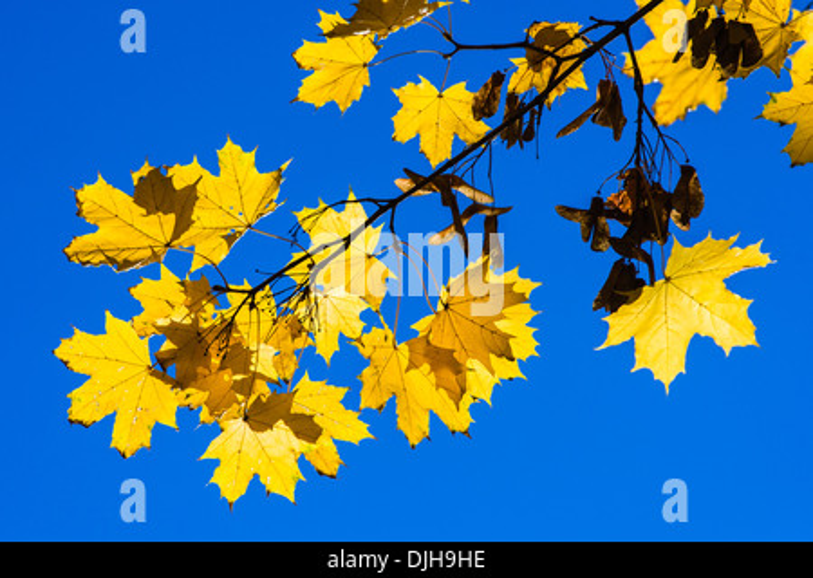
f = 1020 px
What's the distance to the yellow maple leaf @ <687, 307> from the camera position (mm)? Approximately 638 millimeters
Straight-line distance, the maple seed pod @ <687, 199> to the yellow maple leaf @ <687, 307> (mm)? Approximately 69 millimeters
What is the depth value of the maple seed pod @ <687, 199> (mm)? Approximately 645 millimeters
